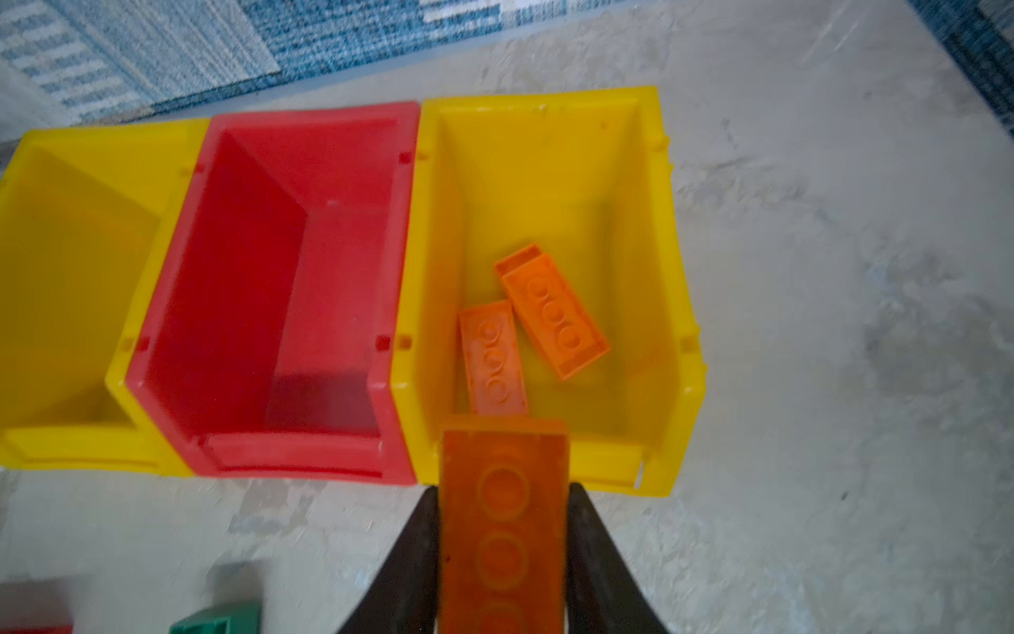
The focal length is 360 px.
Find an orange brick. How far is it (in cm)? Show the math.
Pixel: (501, 527)
Edge pixels: (441, 524), (567, 525)
Apparent span = sqrt((567 - 441)**2 + (525 - 524)**2) = 126 px
Actual span ~ 2.7 cm
Depth = focal length * actual span / apparent span = 360 * 2.7 / 126 = 7.7 cm
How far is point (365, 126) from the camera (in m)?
0.190
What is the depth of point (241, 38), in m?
0.306
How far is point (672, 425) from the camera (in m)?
0.141
